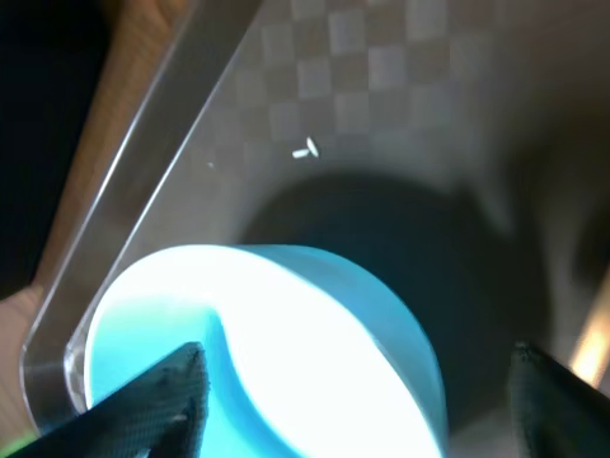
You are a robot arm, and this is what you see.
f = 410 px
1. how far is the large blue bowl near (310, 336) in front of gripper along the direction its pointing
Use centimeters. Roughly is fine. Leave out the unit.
5
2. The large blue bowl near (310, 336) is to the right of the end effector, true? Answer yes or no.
no
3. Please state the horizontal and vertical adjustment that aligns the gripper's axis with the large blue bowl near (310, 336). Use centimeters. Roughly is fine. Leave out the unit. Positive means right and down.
[-2, 3]
